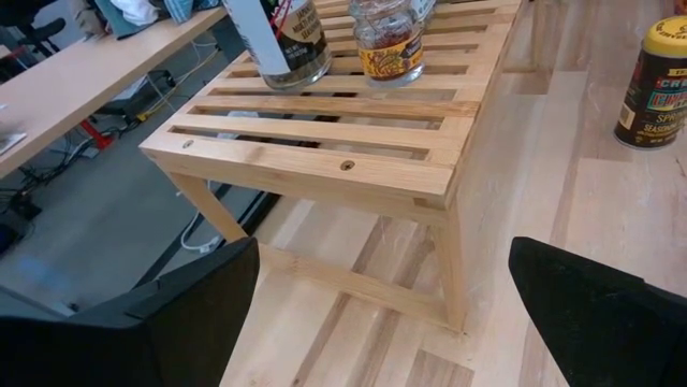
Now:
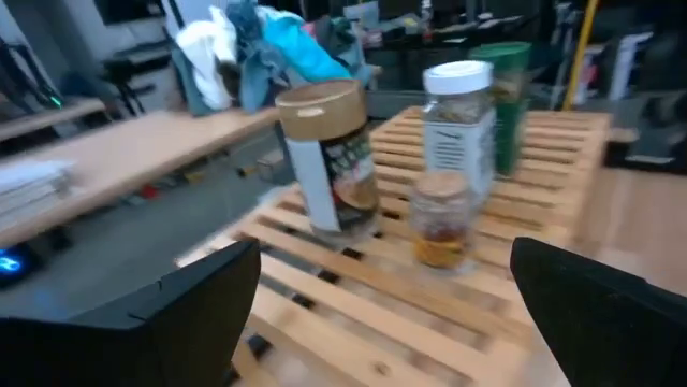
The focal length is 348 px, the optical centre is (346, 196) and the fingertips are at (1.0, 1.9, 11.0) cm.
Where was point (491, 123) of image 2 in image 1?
out of view
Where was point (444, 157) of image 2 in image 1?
out of view
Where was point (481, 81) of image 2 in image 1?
out of view
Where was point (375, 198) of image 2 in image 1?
[319, 33]
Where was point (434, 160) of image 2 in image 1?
out of view
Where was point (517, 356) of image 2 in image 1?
[465, 124]
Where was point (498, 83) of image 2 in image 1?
out of view
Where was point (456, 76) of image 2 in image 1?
out of view
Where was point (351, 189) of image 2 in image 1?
[291, 20]
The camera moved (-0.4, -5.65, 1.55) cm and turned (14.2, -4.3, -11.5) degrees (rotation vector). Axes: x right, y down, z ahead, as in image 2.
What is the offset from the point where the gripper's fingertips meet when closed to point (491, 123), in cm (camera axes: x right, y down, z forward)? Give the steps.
Same point in image 1: out of view, so can't triangulate
Depth ~ 25.0 cm
Right of the camera = (x - centre x) * depth / focal length = (491 - 346) * 25.0 / 348 = 10.4 cm
Down from the camera = (y - centre y) * depth / focal length = (123 - 196) * 25.0 / 348 = -5.2 cm
Offset = (right, down, depth) - fingertips = (10.4, -5.2, 25.0) - (1.0, 1.9, 11.0) = (9.4, -7.1, 14.0) cm
Between the fingers? no
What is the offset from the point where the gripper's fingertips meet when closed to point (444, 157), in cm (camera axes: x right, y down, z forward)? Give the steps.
Same point in image 1: out of view, so can't triangulate
Depth ~ 25.8 cm
Right of the camera = (x - centre x) * depth / focal length = (444 - 346) * 25.8 / 348 = 7.3 cm
Down from the camera = (y - centre y) * depth / focal length = (157 - 196) * 25.8 / 348 = -2.9 cm
Offset = (right, down, depth) - fingertips = (7.3, -2.9, 25.8) - (1.0, 1.9, 11.0) = (6.3, -4.8, 14.8) cm
Between the fingers? no
